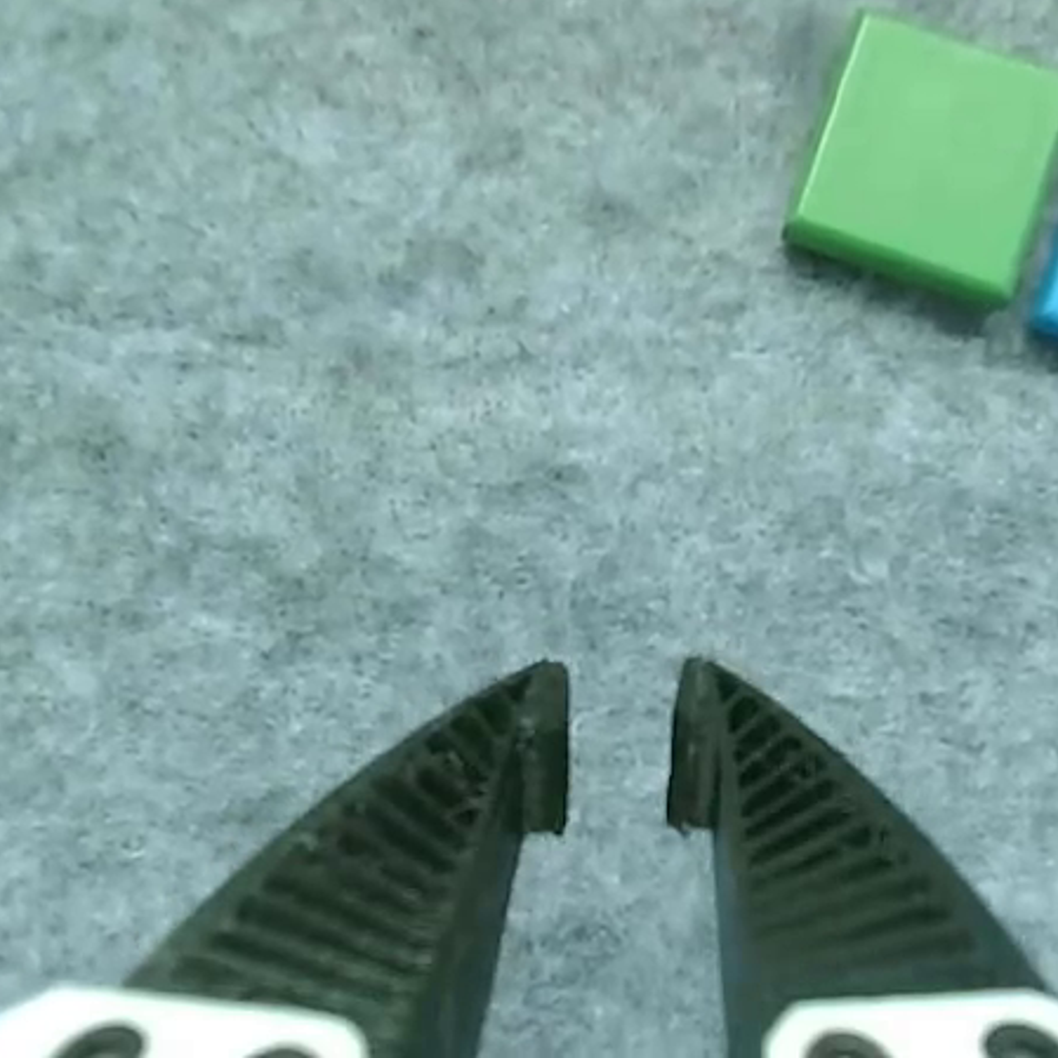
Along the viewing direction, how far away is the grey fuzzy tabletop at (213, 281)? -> Its depth is about 6.6 inches.
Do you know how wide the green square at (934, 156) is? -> 1.4 inches
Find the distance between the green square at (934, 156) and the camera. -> 6.3 inches.
